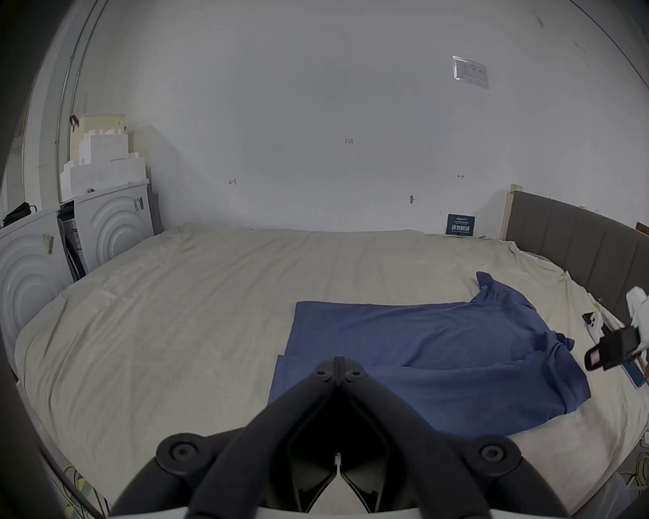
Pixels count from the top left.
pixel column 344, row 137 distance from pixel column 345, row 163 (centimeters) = 13.4
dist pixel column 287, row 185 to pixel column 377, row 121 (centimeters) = 56.8
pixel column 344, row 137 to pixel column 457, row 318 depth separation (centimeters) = 57.3
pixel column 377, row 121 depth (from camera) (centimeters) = 96.9
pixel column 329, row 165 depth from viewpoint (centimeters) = 108.4
